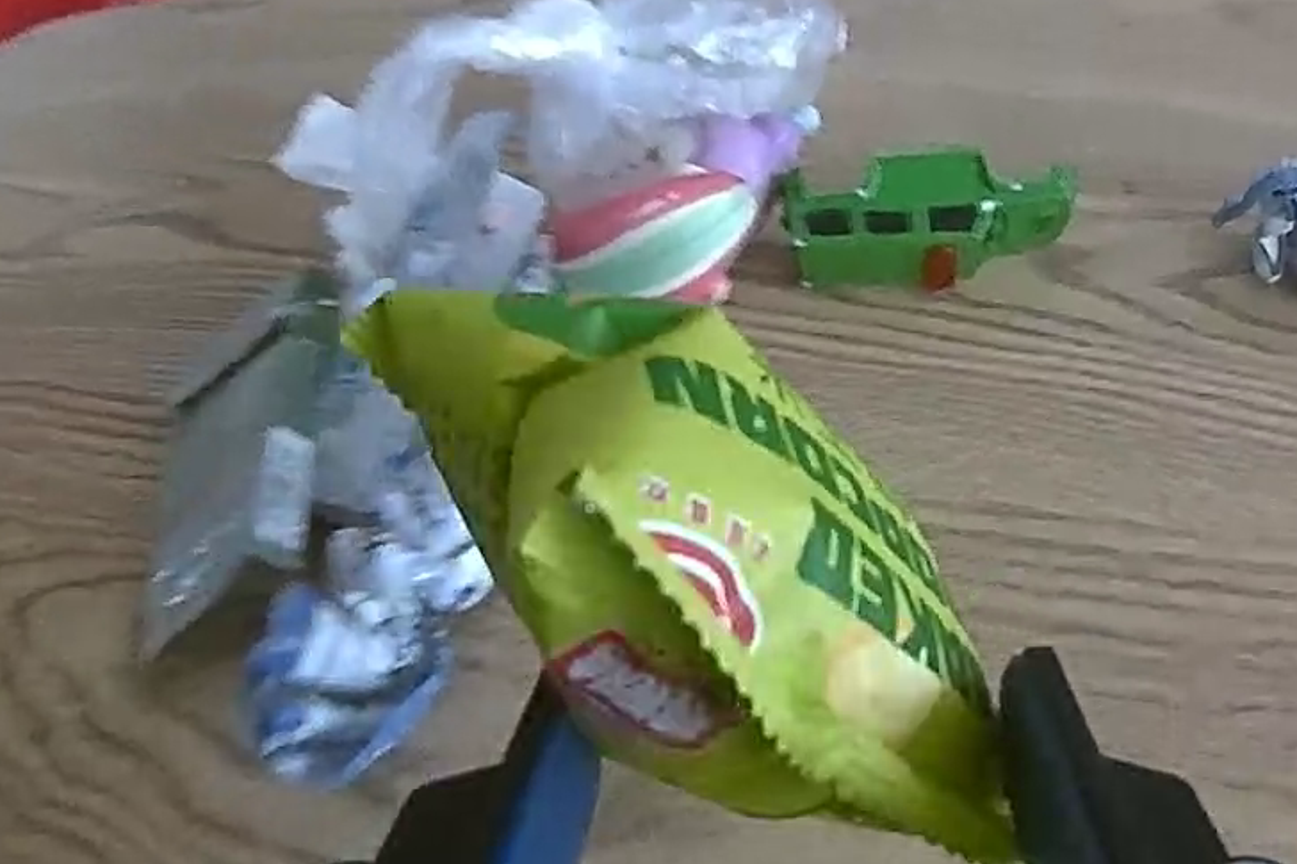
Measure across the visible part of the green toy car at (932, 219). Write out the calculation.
Physical size ≈ 7.6 cm
Edges: (787, 235), (1072, 204)
Size in pixels = sqrt((1072 - 787)^2 + (235 - 204)^2) = 287 px
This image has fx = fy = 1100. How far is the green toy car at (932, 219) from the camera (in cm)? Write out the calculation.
Depth = focal length * physical size / size in pixels = 1100 * 7.6 / 287 = 29.1 cm
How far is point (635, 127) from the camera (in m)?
0.293
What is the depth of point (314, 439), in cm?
22.6
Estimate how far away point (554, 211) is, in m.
0.278
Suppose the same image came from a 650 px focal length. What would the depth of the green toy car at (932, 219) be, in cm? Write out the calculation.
Depth = focal length * physical size / size in pixels = 650 * 7.6 / 287 = 17.2 cm
